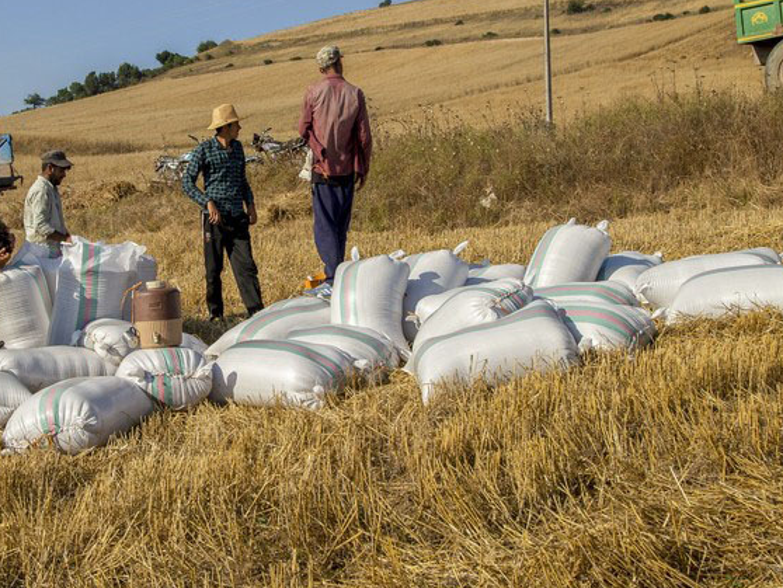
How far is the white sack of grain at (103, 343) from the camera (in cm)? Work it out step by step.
Edges: (88, 324), (133, 351)
Actual size ≈ 28.9 cm
Size in the image = √((133 − 88)² + (351 − 324)²) = 52 px
Focal length ≈ 940 px
Distance = focal length × actual size ÷ size in the image = 940 × 28.9 ÷ 52 = 522.4 cm
